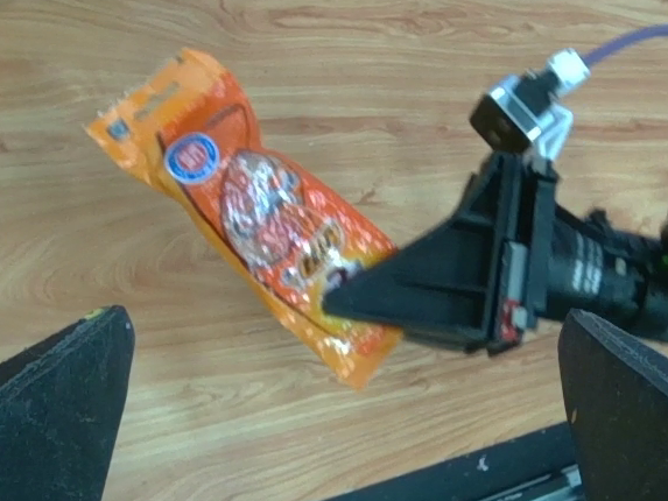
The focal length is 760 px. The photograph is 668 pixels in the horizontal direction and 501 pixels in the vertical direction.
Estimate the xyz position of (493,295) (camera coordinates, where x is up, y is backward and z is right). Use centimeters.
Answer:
(-2.2, -37.0, 7.8)

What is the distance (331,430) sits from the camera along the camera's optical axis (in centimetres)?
51.6

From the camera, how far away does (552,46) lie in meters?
0.751

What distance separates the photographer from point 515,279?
36.9cm

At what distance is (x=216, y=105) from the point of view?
37.0cm

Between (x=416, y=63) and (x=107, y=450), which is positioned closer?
(x=107, y=450)

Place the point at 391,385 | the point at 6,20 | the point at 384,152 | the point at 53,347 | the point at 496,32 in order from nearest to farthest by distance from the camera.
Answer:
the point at 53,347
the point at 6,20
the point at 391,385
the point at 384,152
the point at 496,32

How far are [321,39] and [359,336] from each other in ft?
1.026

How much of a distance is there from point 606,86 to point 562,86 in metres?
0.395

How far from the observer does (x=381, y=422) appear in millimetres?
536

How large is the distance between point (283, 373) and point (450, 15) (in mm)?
379

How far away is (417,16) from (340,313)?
38.9 centimetres

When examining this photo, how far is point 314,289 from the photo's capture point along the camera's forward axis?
0.380 m

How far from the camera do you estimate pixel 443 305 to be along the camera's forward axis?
14.90 inches

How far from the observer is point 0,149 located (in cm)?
46.7

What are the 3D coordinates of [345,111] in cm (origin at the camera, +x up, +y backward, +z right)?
(11.1, -60.2, 1.0)

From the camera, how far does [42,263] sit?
0.459m

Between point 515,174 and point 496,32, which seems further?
point 496,32

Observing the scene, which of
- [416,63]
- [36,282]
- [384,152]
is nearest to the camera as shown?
[36,282]

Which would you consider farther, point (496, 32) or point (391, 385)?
point (496, 32)

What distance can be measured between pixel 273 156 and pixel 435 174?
270 millimetres

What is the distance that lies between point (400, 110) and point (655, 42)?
39.4cm

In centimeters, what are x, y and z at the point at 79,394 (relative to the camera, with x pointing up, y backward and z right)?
(-2.3, -12.1, -4.0)
